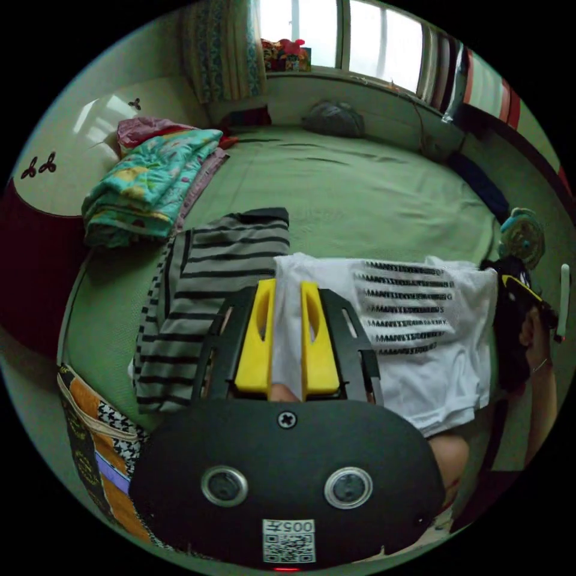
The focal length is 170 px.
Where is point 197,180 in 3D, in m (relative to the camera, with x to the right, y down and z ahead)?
(-0.330, -0.397, 0.465)

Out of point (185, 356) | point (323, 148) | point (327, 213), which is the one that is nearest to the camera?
point (185, 356)

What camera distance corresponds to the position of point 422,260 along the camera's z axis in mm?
362

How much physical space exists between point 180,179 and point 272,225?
355 millimetres

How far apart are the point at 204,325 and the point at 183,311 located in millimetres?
49

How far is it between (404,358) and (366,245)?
0.866 ft

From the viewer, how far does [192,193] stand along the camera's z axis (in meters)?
0.451

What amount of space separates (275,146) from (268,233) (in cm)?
74.4

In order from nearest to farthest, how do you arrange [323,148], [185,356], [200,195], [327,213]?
[185,356] < [327,213] < [200,195] < [323,148]

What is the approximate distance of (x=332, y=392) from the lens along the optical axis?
6.3cm

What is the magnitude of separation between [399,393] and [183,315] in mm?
414

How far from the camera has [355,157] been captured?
0.640 meters

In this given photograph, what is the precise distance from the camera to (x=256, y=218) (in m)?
0.344

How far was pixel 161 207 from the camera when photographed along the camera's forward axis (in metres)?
0.332

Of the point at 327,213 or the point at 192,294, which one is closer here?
the point at 192,294

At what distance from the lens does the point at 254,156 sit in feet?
2.053

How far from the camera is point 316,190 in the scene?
1.542 ft

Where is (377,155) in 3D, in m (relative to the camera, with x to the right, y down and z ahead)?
(0.495, -0.788, 0.695)

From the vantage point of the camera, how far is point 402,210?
1.453 feet

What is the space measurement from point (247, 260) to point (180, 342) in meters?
0.184

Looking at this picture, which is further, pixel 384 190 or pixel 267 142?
pixel 267 142

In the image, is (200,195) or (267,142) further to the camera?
(267,142)

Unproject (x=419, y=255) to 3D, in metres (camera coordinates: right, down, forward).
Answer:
(0.346, -0.100, 0.367)
